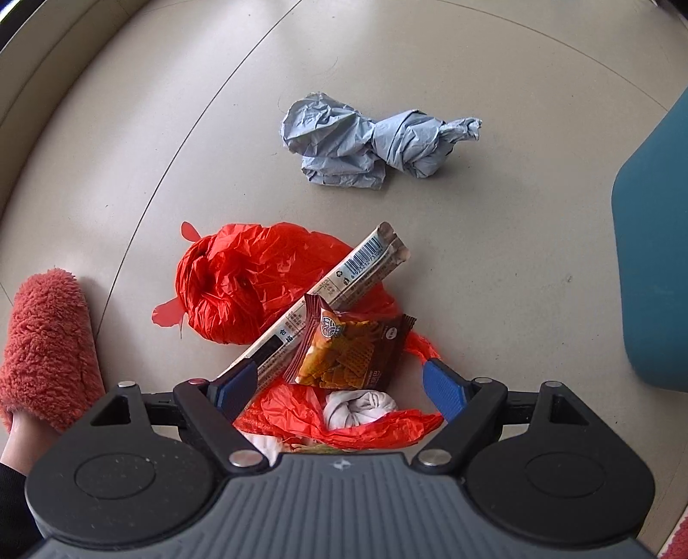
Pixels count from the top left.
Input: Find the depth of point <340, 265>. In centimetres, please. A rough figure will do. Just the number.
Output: 18
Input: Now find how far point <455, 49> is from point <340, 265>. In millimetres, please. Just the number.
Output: 254
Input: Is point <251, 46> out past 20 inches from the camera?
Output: No
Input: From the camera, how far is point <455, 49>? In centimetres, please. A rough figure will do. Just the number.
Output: 24
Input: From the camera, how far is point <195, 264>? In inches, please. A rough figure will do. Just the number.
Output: 7
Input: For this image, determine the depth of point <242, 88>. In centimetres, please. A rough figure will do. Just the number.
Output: 26
